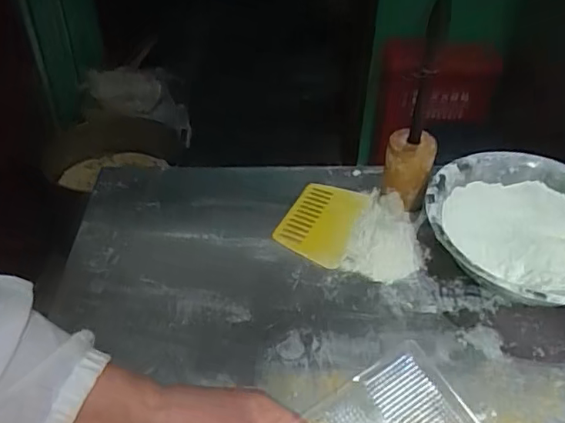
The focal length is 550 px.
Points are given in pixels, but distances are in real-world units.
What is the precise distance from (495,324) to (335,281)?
216 millimetres

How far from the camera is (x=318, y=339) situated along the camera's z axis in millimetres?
703

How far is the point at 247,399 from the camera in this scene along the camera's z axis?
439 millimetres

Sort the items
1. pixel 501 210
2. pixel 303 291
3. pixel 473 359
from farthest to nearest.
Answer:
pixel 501 210 > pixel 303 291 > pixel 473 359

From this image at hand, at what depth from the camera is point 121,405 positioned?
0.40 m

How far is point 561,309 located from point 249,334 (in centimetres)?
41.8

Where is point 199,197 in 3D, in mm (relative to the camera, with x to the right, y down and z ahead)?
(-138, -24, 913)

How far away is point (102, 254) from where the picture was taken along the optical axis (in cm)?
79.8

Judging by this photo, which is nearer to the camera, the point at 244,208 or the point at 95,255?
the point at 95,255

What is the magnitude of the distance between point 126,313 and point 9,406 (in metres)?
0.34

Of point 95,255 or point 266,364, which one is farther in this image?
point 95,255

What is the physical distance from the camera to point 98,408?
397 mm

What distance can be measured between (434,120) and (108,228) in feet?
4.56

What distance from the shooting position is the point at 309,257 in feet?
2.67

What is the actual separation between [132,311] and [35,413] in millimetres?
336

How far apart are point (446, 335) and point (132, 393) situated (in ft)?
1.44

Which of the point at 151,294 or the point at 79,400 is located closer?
the point at 79,400

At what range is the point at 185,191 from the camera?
93.0 centimetres

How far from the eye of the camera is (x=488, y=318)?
729 mm

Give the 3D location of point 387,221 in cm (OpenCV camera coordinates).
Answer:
(16.2, 1.5, 84.2)

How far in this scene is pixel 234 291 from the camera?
0.76 meters

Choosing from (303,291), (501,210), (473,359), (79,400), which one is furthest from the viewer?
(501,210)

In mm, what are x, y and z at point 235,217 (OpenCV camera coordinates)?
(-73, 9, 865)
